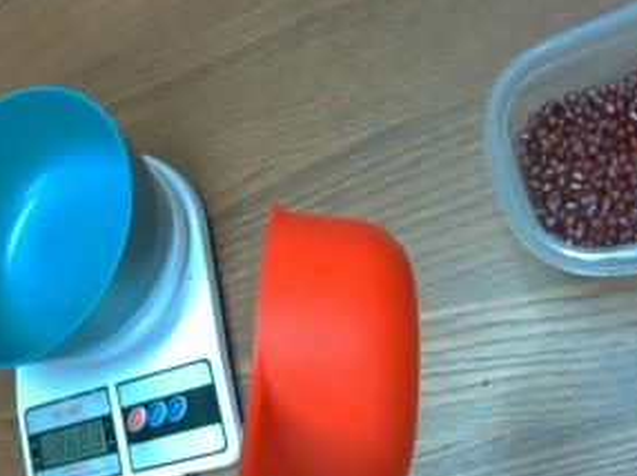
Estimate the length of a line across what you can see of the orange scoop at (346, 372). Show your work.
True size: about 2.7 cm
Endpoints: (255, 363), (416, 380)
Size in pixels = sqrt((416 - 255)^2 + (380 - 363)^2) = 162 px
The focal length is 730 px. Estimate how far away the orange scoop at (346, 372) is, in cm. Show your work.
Depth = focal length * true size / size in pixels = 730 * 2.7 / 162 = 12.2 cm
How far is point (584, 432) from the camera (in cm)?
35.9
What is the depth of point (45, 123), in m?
0.45
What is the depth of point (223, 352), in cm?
43.5
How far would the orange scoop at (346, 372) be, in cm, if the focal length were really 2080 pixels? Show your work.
Depth = focal length * true size / size in pixels = 2080 * 2.7 / 162 = 34.7 cm
